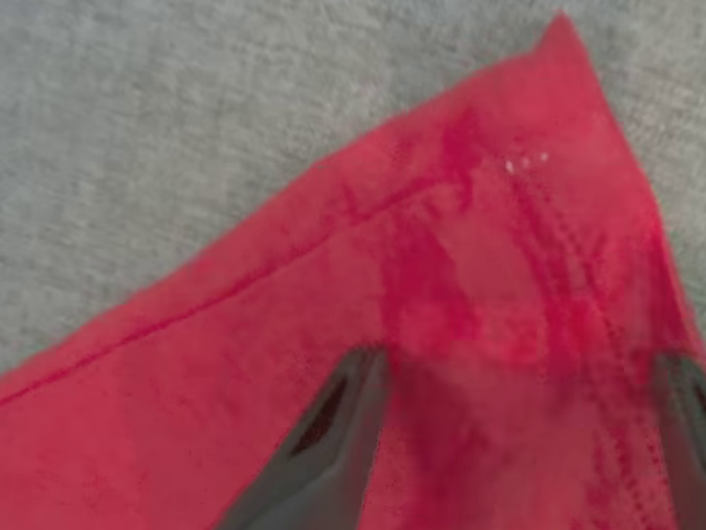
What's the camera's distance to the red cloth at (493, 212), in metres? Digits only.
0.092
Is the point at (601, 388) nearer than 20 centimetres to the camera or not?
yes
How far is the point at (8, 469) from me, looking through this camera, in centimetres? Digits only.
12.1
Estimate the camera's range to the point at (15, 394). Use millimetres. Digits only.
123
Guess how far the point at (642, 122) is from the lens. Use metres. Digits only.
0.091
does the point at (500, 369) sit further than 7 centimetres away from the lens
yes
